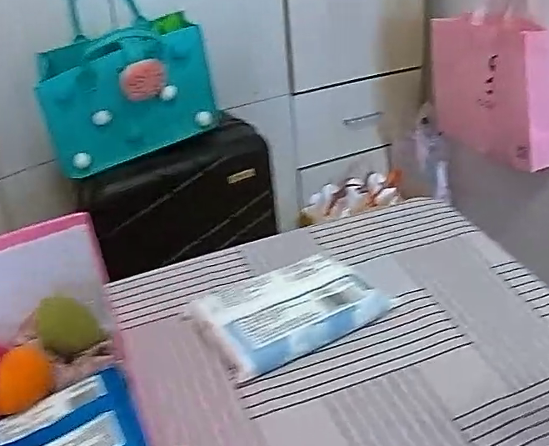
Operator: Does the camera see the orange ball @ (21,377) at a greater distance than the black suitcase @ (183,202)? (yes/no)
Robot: no
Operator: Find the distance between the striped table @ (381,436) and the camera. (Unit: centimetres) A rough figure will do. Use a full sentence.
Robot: Measured from the camera, the striped table @ (381,436) is 39 centimetres away.
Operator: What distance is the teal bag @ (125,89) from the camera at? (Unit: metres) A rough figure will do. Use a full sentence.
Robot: From where the picture was taken, the teal bag @ (125,89) is about 0.99 metres away.
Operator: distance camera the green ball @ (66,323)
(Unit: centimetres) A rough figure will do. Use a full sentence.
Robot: Seen from the camera, the green ball @ (66,323) lies at a depth of 43 centimetres.
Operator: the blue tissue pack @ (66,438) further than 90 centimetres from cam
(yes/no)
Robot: no
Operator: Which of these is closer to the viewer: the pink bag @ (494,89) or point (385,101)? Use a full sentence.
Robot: In the comparison between the pink bag @ (494,89) and point (385,101), the closer to the camera is the pink bag @ (494,89).
